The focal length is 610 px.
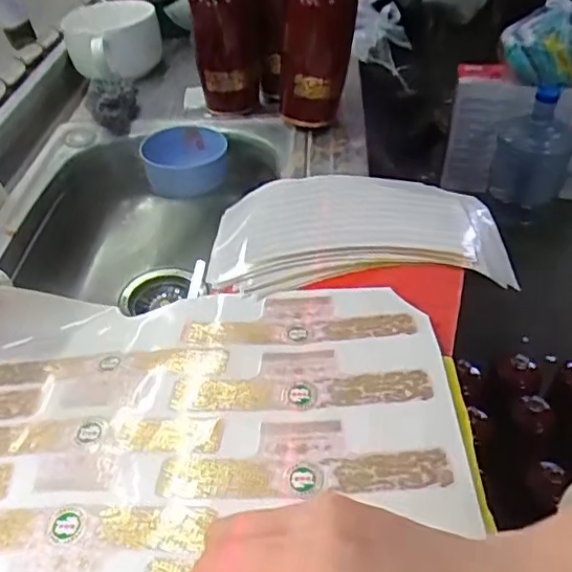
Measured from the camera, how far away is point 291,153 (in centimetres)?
75.7

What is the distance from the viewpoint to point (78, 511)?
394 millimetres

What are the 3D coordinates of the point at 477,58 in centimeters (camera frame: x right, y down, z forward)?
(60.2, -71.8, 192.2)

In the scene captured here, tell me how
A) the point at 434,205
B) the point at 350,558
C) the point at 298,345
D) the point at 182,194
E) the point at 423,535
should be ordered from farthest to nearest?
the point at 182,194
the point at 434,205
the point at 298,345
the point at 423,535
the point at 350,558

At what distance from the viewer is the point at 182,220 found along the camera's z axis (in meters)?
0.783

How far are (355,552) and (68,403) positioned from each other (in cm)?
30.0

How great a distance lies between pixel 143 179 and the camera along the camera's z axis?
0.789 metres

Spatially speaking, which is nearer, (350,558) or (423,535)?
(350,558)

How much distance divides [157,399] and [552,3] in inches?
74.66

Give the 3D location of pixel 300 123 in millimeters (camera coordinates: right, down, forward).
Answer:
(18, -207, 772)

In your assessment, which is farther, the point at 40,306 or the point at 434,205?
the point at 434,205

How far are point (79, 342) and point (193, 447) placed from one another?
153 mm

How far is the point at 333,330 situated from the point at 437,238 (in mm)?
194

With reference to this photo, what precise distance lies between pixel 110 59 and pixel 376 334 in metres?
0.660

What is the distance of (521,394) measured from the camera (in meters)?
1.005

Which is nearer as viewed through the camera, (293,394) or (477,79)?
(293,394)

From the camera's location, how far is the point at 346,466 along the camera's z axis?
15.88 inches

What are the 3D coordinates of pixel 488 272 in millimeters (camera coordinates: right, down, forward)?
(186, -12, 564)

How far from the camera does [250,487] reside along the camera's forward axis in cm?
39.6

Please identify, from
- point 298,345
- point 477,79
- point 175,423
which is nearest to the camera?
point 175,423

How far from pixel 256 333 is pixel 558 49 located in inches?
70.20

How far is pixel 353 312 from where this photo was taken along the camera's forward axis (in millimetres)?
516

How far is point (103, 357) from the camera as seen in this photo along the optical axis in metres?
0.492
